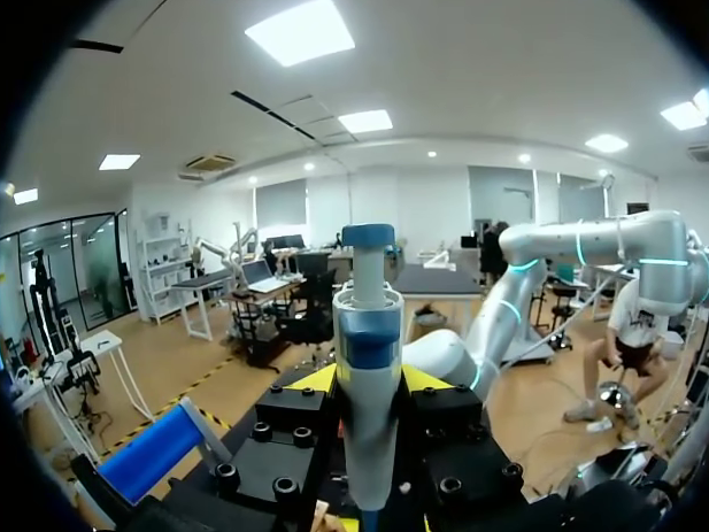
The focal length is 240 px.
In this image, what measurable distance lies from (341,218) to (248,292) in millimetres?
3559

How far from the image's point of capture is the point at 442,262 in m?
2.697

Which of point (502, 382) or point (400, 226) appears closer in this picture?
point (502, 382)

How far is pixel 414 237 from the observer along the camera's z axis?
5.047 m

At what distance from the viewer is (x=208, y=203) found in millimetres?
4738

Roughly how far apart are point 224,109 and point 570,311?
13.649 feet

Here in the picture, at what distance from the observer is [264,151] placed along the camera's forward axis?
138.90 inches

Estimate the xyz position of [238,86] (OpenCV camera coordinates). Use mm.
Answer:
(-1039, -1580, 1533)

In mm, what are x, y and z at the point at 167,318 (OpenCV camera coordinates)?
(-3429, 914, 3409)

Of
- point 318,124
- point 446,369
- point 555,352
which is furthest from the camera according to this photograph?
point 318,124

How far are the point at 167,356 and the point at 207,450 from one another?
2.813 metres

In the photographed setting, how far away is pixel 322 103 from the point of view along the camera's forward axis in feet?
7.166

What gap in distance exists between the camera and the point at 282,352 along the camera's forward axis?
7.987 feet

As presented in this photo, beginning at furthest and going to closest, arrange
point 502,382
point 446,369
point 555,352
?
1. point 555,352
2. point 502,382
3. point 446,369

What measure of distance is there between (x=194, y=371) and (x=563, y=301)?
13.589ft

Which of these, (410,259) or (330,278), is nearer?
(330,278)

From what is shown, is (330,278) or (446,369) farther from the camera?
(330,278)

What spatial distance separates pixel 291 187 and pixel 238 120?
130.11 inches

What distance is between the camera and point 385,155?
410.0 centimetres

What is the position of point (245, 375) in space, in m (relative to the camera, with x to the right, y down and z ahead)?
(-1.047, 1.019, 1.985)

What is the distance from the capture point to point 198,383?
178.2 cm

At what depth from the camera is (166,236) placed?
3.601 metres

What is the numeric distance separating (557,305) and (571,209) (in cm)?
390.3
